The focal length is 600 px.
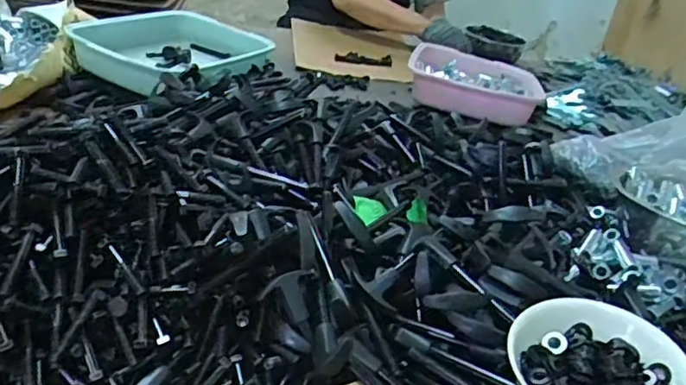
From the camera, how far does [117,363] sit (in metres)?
0.48

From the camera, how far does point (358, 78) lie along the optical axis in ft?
4.33

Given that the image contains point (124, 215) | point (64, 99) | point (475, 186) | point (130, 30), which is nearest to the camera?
point (124, 215)

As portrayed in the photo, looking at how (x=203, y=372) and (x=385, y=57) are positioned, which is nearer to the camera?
(x=203, y=372)

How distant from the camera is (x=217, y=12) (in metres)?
2.56

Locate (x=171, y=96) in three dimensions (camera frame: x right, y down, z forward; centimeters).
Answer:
(-22.7, -12.8, 79.9)

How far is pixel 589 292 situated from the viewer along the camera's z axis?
0.58 meters

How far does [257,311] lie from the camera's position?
52.8 centimetres

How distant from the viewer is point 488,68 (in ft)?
4.05

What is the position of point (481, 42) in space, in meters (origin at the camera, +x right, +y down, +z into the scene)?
(0.366, -0.395, 1.587)

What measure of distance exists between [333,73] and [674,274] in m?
0.86

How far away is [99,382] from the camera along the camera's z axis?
1.540 feet

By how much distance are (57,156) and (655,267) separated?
593mm

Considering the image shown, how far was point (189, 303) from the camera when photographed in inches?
19.94

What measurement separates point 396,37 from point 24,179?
124.5cm

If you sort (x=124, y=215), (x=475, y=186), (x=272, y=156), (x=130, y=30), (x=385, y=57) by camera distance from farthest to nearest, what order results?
(x=385, y=57) → (x=130, y=30) → (x=475, y=186) → (x=272, y=156) → (x=124, y=215)

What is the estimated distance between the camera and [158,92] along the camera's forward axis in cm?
82.2

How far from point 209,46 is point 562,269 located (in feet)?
2.65

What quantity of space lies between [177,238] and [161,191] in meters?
0.04

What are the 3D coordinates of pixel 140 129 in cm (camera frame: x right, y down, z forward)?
(-18.5, -5.8, 55.0)

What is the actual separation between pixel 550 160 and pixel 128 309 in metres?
0.64

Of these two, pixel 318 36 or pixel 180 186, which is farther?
pixel 318 36

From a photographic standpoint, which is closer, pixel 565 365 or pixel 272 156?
pixel 565 365
